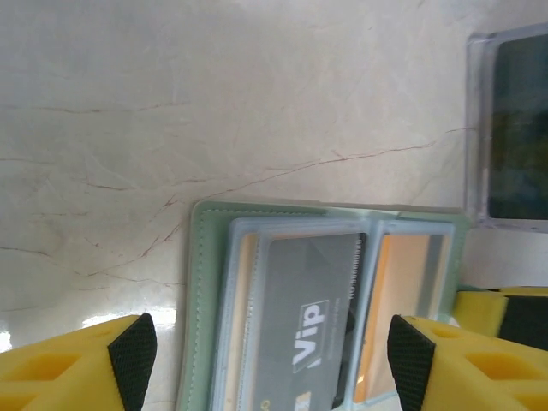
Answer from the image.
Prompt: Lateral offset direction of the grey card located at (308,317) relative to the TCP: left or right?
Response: right

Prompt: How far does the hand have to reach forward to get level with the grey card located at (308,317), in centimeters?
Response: 3.9

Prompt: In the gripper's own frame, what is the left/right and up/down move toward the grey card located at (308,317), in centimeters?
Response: right by 1.6, down by 3.2

